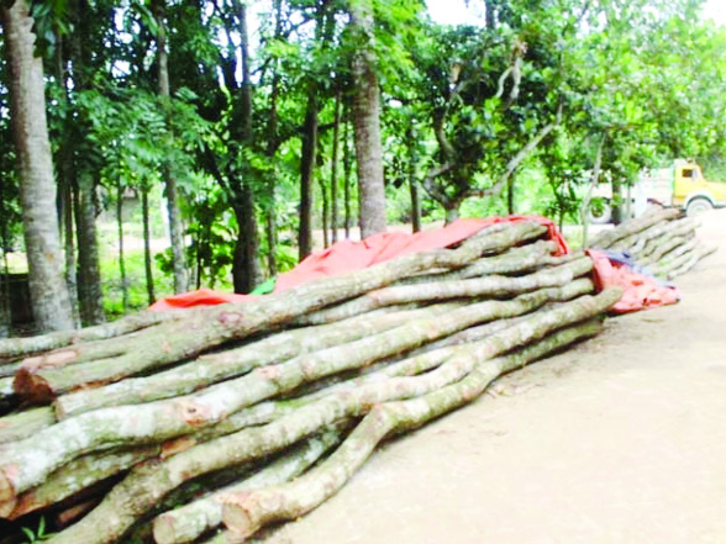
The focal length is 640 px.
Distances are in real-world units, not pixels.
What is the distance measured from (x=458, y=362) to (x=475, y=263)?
3.94 ft

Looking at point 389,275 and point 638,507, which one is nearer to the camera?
point 638,507

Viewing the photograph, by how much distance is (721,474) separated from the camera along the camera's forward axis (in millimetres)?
3003

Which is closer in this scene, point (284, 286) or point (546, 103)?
point (284, 286)

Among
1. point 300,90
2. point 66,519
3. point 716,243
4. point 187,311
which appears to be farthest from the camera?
point 716,243

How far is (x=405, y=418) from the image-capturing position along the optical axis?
360 cm

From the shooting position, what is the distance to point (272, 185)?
32.0 feet

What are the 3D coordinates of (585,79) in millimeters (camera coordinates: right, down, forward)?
(3067, -2651, 8788)

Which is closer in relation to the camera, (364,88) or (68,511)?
(68,511)

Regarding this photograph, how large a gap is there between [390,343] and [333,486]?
115cm

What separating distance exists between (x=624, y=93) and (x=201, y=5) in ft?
20.9

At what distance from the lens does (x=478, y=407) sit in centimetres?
423

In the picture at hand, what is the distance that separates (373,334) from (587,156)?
28.0ft

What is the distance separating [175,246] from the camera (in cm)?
770

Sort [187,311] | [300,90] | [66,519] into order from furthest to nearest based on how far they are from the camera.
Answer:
1. [300,90]
2. [187,311]
3. [66,519]

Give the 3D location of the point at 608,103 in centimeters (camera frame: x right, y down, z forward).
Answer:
(349, -241, 910)

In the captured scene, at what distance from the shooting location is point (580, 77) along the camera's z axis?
8842 millimetres

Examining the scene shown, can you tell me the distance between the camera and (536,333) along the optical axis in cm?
500

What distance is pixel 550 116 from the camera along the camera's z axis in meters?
9.48

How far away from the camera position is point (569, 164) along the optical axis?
1202cm

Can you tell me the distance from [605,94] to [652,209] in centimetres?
318

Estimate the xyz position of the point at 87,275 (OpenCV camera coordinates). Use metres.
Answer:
(-3.44, 0.05, 7.95)

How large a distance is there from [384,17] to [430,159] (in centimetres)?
332
